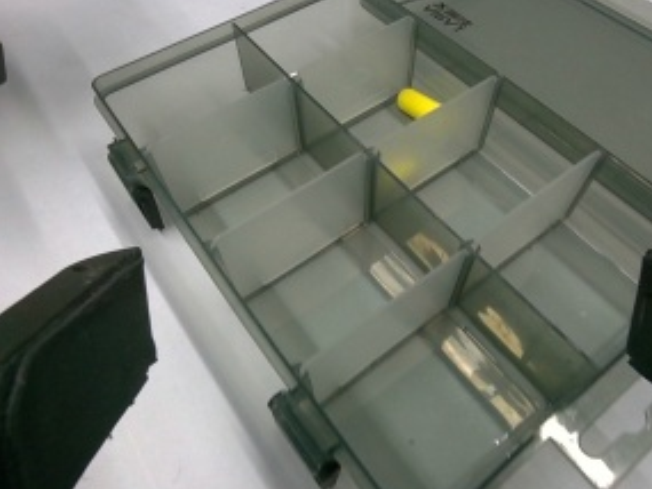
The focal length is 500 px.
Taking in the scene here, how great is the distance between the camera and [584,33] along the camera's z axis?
0.850 feet

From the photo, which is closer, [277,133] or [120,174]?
[120,174]

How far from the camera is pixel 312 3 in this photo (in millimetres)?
231

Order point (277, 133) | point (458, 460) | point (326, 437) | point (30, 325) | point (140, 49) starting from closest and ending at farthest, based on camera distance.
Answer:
point (30, 325) < point (326, 437) < point (458, 460) < point (277, 133) < point (140, 49)

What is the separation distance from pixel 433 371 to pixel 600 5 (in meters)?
0.237

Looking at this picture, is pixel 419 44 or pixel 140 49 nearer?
pixel 419 44

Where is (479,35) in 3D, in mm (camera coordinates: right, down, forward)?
(82, -112, 260)

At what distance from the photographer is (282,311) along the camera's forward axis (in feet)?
0.606

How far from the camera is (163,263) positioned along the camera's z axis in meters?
0.200

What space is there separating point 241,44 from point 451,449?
0.595 ft

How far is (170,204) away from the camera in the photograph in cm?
16.3

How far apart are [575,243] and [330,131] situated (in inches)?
4.17

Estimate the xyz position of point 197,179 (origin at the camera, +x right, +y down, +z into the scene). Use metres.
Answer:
(-0.051, -0.026, 0.200)

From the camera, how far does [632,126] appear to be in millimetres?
223

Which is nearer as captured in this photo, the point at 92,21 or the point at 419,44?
the point at 419,44

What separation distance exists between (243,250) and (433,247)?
6.4cm

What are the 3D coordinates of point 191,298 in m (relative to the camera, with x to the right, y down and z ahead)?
(-0.051, 0.020, 0.191)

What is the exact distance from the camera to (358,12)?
0.242 metres

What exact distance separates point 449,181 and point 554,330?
9.5 centimetres

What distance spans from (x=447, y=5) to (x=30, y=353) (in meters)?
0.259

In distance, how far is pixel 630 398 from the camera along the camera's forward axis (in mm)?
130

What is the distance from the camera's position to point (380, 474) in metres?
0.154

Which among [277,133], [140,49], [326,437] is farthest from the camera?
[140,49]
